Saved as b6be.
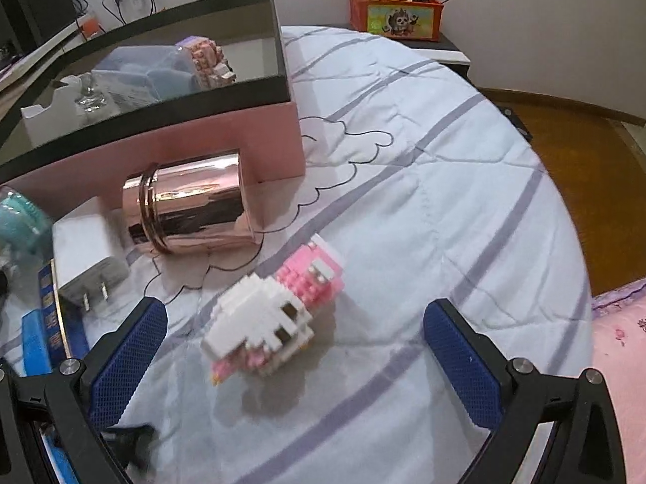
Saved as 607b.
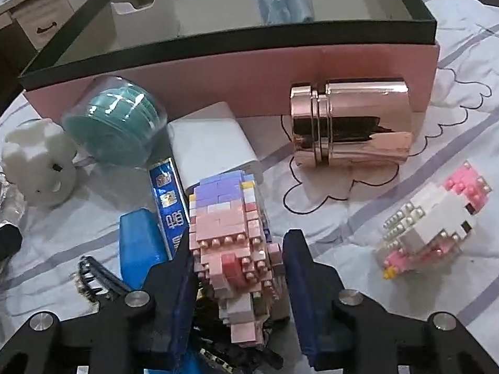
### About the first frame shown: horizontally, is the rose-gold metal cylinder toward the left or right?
Left

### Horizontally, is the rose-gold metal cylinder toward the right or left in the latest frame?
Right

